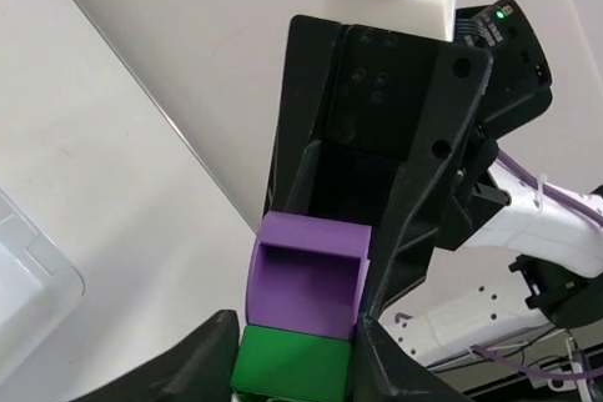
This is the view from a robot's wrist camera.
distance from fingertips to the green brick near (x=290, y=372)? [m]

0.017

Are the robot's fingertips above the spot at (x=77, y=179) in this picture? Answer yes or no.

no

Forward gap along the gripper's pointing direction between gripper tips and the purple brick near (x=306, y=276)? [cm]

0.9

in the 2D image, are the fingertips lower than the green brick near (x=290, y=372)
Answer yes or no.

no

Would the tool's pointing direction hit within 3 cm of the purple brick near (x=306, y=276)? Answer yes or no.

yes

